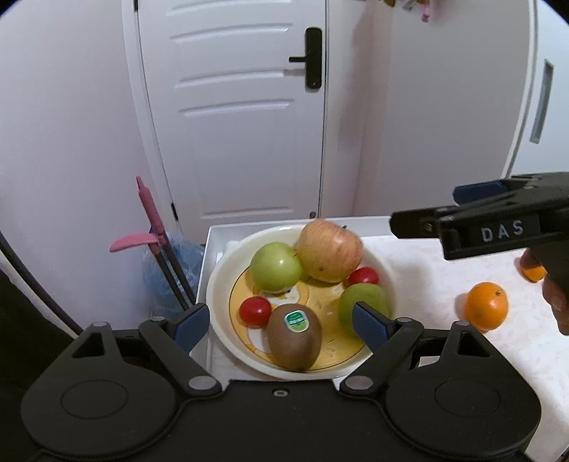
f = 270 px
Prompt: Along the viewing direction, how far away is the green apple at pixel (276, 267)? Report lengths in millimetres. Leave out the unit.
Response: 269

Prompt: What's the camera depth reading for the kiwi at pixel (293, 339)? Report lengths in millimetres. Leave out the unit.
Response: 214

Prompt: Tell me if the orange at pixel (486, 310) is nearer to the camera than 180 mm. Write 1 for yes and 0 for no.
Response: 0

Prompt: Report the depth value at the white tray at pixel (213, 242). Report lengths in millimetres. Leave out the unit.
Response: 326

